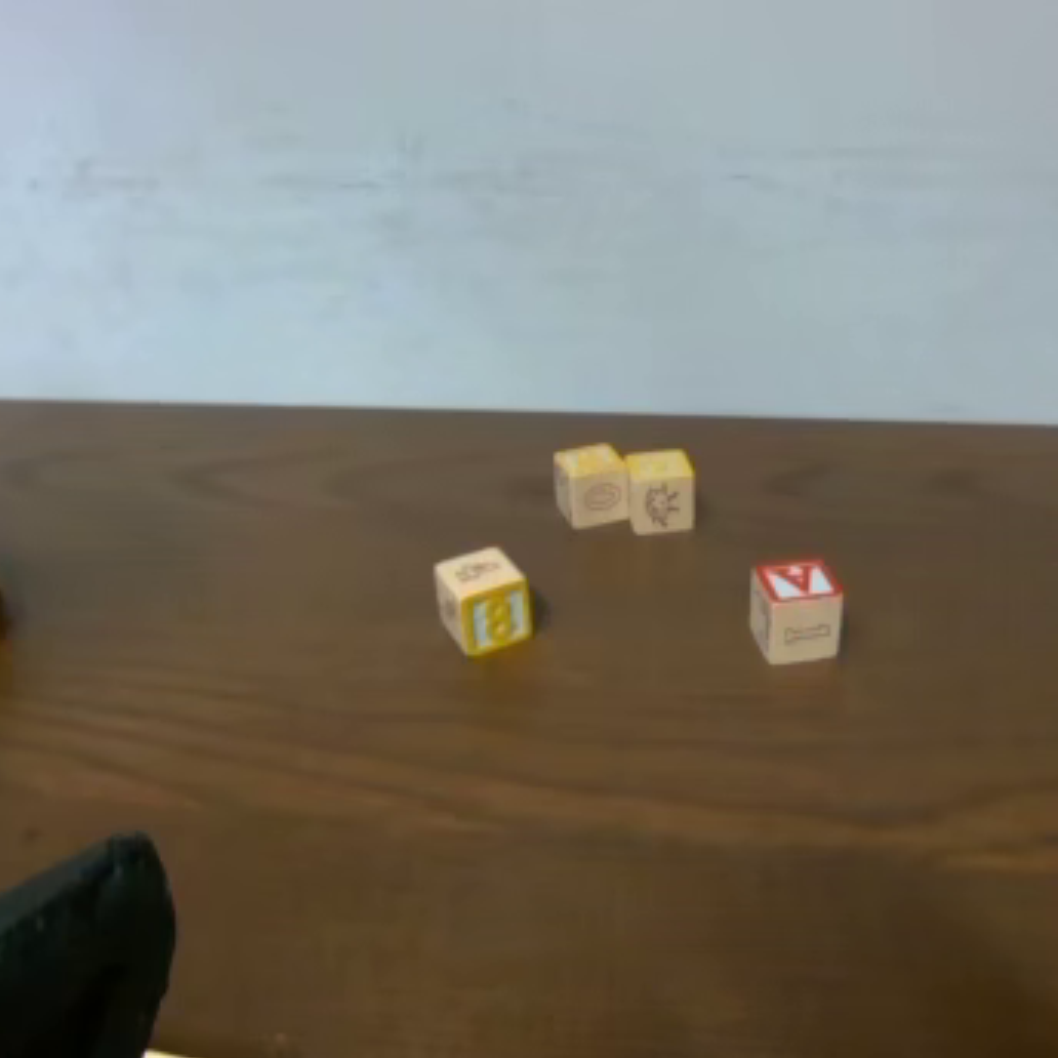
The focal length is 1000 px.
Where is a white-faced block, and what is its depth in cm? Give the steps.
Position in the image: (791, 585)
Endpoints: (796, 561), (796, 659)
Size in the image = 659 − 561 = 98 px
Real size ≈ 3.9 cm
Distance from the camera = focal length × real size / size in the image = 1000 × 3.9 / 98 = 39.8 cm
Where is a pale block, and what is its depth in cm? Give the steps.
Position in the image: (478, 579)
Endpoints: (473, 555), (497, 651)
Size in the image = √((497 − 473)² + (651 − 555)²) = 99 px
Real size ≈ 4.0 cm
Distance from the camera = focal length × real size / size in the image = 1000 × 4.0 / 99 = 40.4 cm
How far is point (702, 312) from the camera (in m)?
0.57
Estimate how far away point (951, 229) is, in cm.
53.0
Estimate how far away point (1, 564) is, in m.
0.48
